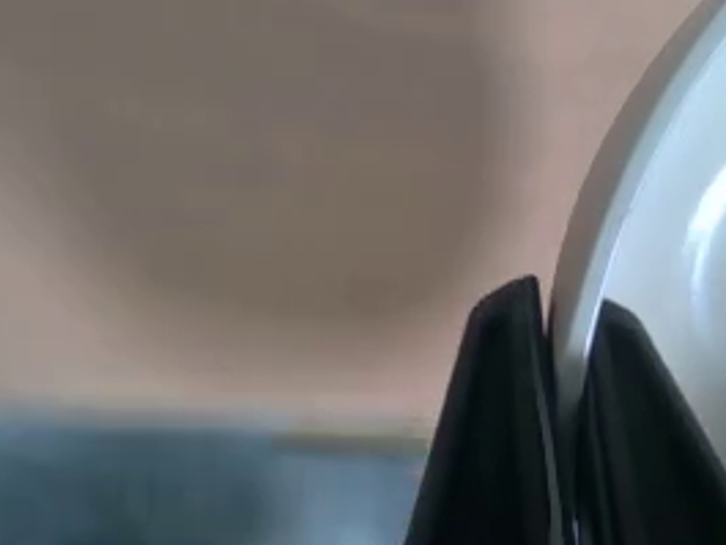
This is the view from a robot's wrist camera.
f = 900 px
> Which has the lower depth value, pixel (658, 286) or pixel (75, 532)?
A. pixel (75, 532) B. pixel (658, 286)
B
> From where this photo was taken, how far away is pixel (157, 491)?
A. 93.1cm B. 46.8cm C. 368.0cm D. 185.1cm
A
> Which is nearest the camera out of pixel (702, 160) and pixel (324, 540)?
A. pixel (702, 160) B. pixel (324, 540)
A
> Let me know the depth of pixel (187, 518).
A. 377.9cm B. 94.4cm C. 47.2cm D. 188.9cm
B
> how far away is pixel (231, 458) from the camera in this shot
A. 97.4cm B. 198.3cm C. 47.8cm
A
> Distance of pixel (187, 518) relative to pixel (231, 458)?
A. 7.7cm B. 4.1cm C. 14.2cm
A
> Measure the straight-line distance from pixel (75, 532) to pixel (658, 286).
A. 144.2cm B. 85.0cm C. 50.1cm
B
